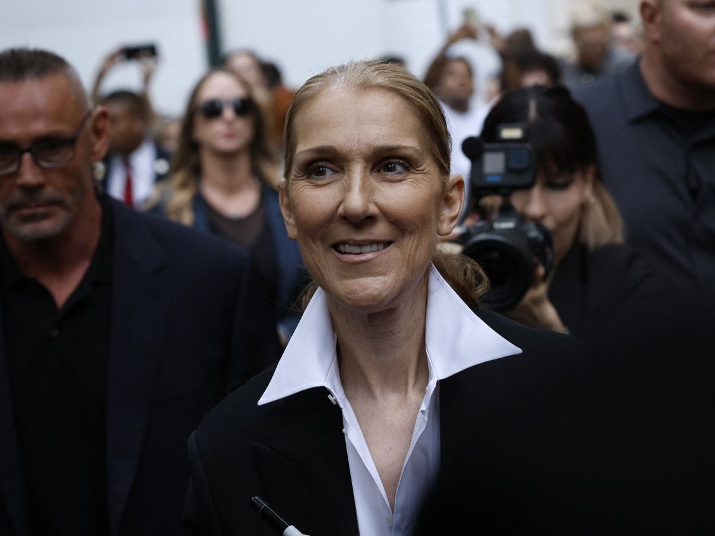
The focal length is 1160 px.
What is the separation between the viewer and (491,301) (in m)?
3.15

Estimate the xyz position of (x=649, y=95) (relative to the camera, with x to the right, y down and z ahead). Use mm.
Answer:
(1114, -660, 4407)

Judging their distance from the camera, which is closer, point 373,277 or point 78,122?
point 373,277

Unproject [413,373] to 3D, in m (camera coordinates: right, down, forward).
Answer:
(0.12, 0.22, 2.45)

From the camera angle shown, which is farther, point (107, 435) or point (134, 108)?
point (134, 108)

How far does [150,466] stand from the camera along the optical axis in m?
3.31

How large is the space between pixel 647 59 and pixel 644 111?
28 centimetres

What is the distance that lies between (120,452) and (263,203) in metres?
2.53

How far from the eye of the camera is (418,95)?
2470 millimetres

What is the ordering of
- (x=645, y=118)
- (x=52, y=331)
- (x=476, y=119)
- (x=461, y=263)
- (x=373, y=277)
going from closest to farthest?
(x=373, y=277) → (x=461, y=263) → (x=52, y=331) → (x=645, y=118) → (x=476, y=119)

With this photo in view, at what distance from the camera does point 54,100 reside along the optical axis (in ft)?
12.0

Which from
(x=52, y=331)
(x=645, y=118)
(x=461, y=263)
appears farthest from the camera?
(x=645, y=118)

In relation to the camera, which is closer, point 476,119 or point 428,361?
point 428,361

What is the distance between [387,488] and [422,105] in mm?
808

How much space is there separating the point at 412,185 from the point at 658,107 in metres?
2.24

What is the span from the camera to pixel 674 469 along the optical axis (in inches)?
39.7

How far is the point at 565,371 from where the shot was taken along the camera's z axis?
1.06 meters

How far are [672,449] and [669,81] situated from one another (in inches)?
142

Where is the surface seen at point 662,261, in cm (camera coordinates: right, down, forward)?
(109, -2, 412)

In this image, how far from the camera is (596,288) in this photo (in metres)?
3.60

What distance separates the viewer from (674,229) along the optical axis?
13.6ft

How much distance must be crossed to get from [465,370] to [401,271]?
246 millimetres

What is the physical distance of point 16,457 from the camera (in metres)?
3.26
